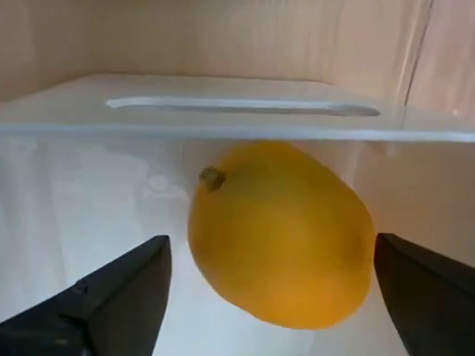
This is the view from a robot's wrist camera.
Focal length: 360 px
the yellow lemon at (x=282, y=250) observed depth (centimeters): 10.2
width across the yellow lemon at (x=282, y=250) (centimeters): 6.2
